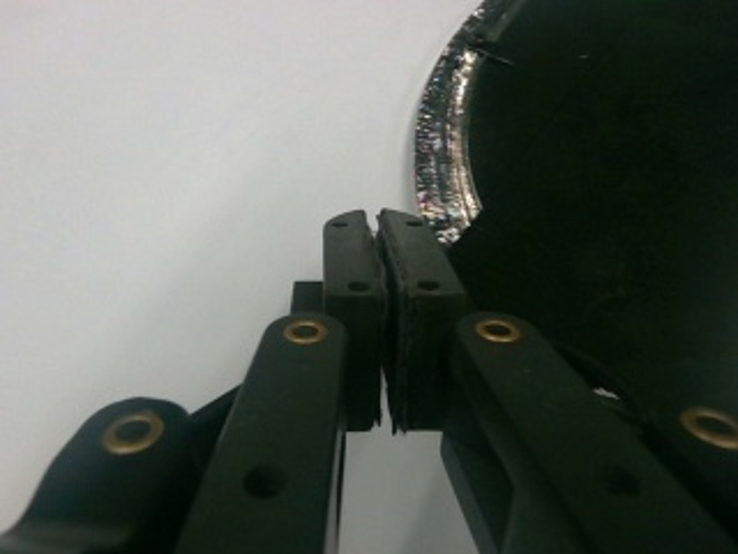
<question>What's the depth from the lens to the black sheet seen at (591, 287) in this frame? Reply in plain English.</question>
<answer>11.4 centimetres or so.</answer>
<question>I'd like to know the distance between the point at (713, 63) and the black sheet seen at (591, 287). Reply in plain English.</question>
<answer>My estimate is 9.4 centimetres.</answer>
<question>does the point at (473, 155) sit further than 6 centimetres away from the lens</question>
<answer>Yes.</answer>
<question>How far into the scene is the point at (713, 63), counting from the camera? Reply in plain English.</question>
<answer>It's roughly 15.4 centimetres from the lens.</answer>
